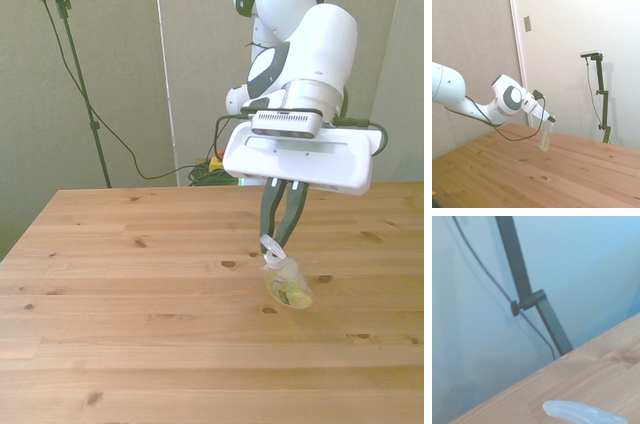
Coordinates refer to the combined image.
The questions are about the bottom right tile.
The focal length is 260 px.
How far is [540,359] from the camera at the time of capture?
86.5 centimetres

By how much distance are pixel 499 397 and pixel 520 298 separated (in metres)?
0.190

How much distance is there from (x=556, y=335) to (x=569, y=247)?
0.279 metres

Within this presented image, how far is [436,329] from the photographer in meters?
0.617

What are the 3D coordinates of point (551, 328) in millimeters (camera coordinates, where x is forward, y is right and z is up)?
(512, 29, -16)

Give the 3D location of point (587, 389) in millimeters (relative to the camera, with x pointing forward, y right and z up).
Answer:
(394, 78, -105)

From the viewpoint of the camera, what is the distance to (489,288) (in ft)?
2.060

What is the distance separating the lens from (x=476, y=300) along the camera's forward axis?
24.69 inches

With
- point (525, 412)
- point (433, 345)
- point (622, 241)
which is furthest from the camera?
point (622, 241)

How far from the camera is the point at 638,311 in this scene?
3.323ft

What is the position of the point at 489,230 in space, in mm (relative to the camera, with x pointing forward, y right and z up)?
(554, -95, 186)

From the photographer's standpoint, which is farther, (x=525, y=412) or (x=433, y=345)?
(x=433, y=345)

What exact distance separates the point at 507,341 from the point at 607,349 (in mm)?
363

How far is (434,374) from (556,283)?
0.397 m

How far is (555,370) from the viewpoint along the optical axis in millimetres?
429

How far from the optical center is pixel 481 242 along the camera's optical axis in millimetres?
559

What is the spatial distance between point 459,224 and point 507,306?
0.234 meters

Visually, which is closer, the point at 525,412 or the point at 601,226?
the point at 525,412

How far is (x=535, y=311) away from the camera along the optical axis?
29.00 inches

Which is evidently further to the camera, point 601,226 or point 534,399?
point 601,226

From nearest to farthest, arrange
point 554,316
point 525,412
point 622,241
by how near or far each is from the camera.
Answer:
point 525,412 < point 554,316 < point 622,241

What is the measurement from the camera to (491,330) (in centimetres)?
69.9

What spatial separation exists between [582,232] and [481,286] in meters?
0.292
